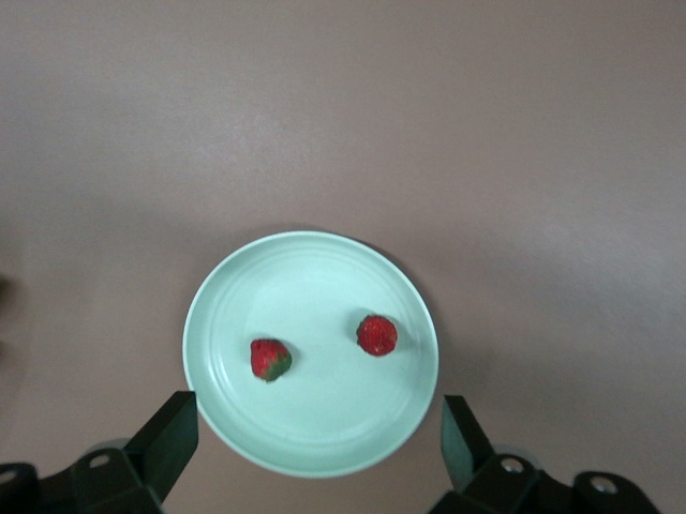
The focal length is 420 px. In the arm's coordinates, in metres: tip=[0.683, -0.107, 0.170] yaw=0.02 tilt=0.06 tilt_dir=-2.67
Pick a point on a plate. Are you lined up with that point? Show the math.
Plate: at (322, 428)
Spot straight below the gripper: (346, 314)
Offset right in the picture ≈ -0.022 m
Offset up in the picture ≈ -0.099 m
Picture right, in the arm's axes = (cos(yaw), sin(yaw)) = (cos(0.02), sin(0.02)) = (1.000, 0.020)
Picture up, in the arm's axes = (-sin(yaw), cos(yaw)) = (-0.020, 1.000)
Move = offset right × picture right + offset up × picture up = -0.022 × (1.000, 0.020) + (-0.099) × (-0.020, 1.000) = (-0.020, -0.099) m
Target = tip + move = (0.683, -0.107) + (-0.020, -0.099) = (0.663, -0.206) m
Length of the move = √((-0.020)² + (-0.099)²) = 0.101 m
Lined up (within 0.02 m)? 0.101 ≥ 0.02, so no
